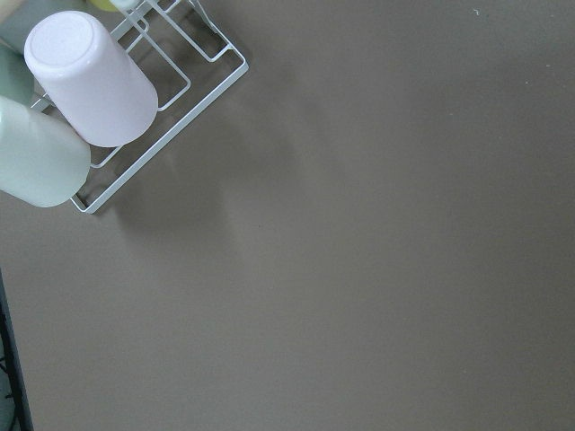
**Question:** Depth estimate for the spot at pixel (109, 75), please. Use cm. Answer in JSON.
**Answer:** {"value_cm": 29.5}

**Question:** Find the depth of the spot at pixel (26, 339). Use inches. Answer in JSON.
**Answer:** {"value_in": 17.1}

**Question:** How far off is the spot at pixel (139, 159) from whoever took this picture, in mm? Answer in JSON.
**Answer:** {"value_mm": 425}

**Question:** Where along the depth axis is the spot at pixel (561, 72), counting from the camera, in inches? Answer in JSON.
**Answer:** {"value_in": 15.3}

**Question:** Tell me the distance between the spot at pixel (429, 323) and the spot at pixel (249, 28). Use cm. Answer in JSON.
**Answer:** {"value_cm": 34.4}

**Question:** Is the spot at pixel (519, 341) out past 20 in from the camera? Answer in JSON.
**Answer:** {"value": false}

